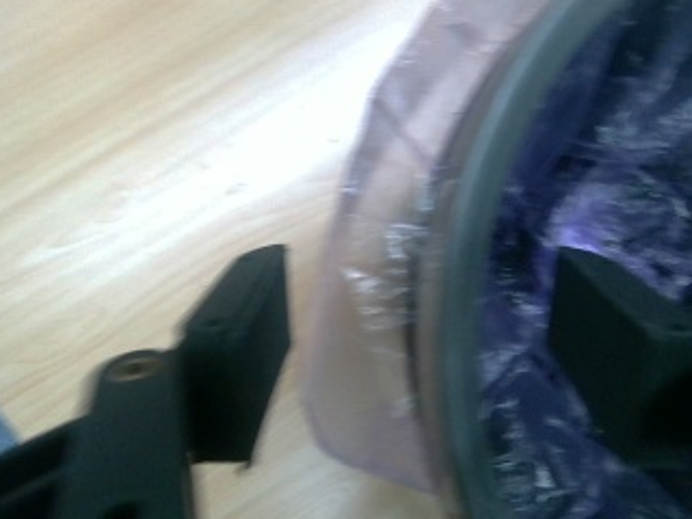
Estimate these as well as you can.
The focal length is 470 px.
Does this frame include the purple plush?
no
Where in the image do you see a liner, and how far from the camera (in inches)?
column 677, row 163, 9 inches
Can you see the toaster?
no
